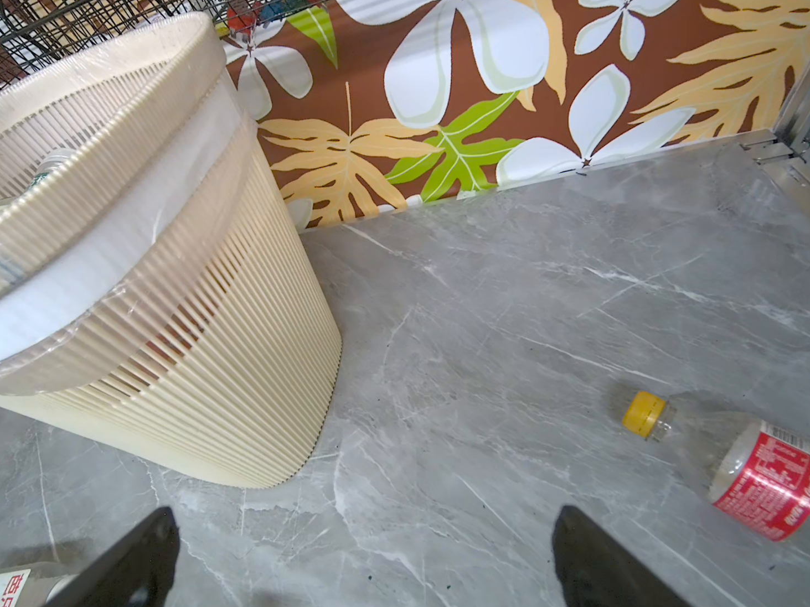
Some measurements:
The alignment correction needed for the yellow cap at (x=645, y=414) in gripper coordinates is 20.4 cm right and 9.1 cm down.
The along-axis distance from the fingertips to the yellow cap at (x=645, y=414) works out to 15.0 cm.
